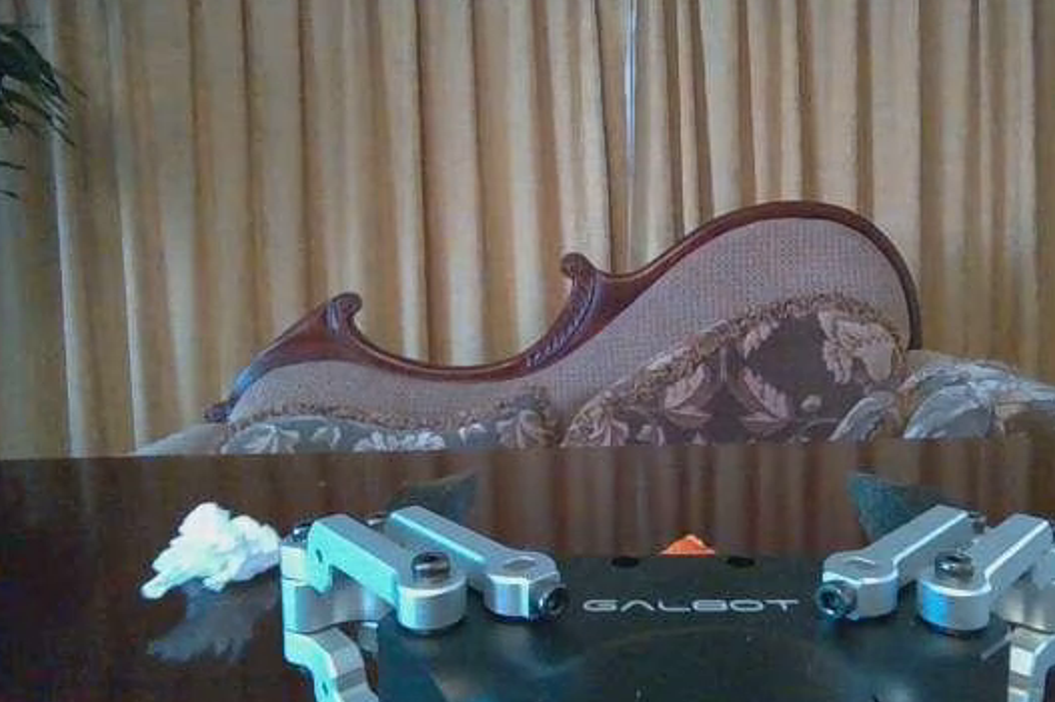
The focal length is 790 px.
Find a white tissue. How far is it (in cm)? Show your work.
Pixel: (219, 551)
Opposite edges: (204, 505), (212, 588)
Size in pixels = √((212 - 204)² + (588 - 505)²) = 83 px
True size ≈ 4.5 cm
Distance = focal length × true size / size in pixels = 790 × 4.5 / 83 = 42.8 cm
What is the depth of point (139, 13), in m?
2.338
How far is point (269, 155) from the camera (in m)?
2.368
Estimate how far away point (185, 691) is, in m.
0.327
